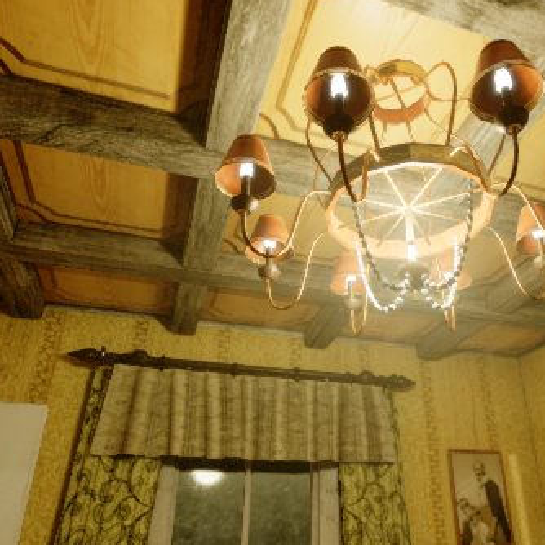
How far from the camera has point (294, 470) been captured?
10.4ft

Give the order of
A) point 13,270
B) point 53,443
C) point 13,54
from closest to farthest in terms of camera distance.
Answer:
point 13,54, point 13,270, point 53,443

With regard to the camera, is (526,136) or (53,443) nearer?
(526,136)

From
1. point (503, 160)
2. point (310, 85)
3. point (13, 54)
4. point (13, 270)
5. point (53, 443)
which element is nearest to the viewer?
point (310, 85)

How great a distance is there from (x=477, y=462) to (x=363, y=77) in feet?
10.2

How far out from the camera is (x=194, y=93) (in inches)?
70.4

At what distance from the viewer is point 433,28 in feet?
4.89

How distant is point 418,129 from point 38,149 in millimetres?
1385

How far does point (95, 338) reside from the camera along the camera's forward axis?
3220mm

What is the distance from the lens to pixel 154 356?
128 inches

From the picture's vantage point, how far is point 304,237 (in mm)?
2506

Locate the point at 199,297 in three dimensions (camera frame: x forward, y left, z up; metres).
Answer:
(2.88, 0.36, -0.14)

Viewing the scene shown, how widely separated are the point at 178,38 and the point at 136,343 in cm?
205

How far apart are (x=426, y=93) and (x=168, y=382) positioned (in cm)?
211

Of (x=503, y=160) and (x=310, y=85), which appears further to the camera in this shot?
(x=503, y=160)

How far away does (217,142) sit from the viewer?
1.82 m

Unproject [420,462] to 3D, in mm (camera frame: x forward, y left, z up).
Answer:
(3271, -982, -1254)

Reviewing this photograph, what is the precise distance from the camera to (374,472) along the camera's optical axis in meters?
3.08

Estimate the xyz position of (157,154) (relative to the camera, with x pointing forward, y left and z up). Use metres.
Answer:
(1.87, 0.37, 0.40)

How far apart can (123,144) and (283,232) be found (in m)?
0.63

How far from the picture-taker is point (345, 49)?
3.68 ft

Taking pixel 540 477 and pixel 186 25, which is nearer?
pixel 186 25

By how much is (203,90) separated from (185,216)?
2.42ft
